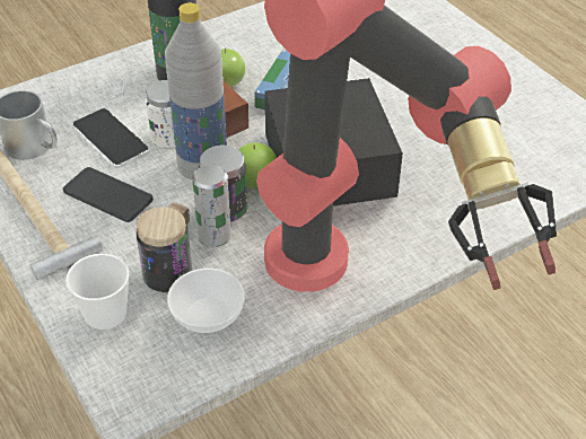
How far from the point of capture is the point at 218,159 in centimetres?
144.5

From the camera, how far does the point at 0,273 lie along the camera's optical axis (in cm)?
265.5

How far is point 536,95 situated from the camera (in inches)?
68.69

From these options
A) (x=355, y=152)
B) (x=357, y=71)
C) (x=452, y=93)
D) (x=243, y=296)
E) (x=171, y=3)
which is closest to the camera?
(x=452, y=93)

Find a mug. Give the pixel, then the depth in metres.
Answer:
(24, 131), 1.566 metres

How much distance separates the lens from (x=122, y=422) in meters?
1.234

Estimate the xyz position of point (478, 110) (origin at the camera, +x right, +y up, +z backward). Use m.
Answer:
(0.244, 0.144, -1.219)

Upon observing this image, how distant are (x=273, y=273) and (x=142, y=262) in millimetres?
197

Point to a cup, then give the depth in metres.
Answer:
(99, 283), 1.367 metres

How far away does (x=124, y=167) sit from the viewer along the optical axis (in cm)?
159.5

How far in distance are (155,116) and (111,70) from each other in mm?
272

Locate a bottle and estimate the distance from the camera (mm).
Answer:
(194, 90), 1437 mm

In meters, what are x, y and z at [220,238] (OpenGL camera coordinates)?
(-0.113, -0.030, -1.447)

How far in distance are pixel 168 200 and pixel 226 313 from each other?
26.8cm

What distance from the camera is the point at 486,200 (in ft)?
3.881

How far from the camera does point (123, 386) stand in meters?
1.275

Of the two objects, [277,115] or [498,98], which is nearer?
[498,98]

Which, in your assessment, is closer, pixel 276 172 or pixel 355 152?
pixel 276 172

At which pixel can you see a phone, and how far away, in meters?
(111, 138), 1.638 meters

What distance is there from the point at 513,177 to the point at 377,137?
14.50 inches

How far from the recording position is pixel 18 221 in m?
1.501
